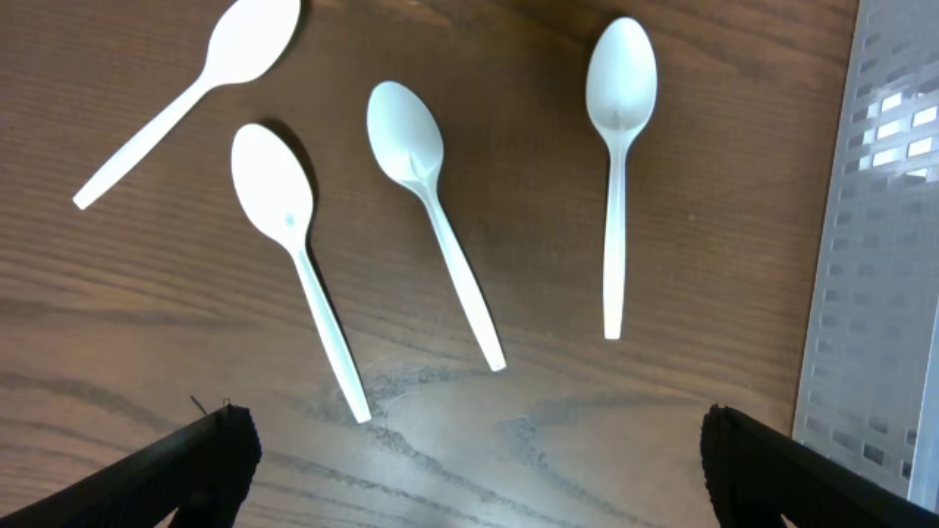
Which way should the white handle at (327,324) slide to get closer to the centre of the photo, right or left?
A) right
B) left
A
If you ran np.flipud on the photo, which side would the white handle appear on, right or left?
A) right
B) left
B
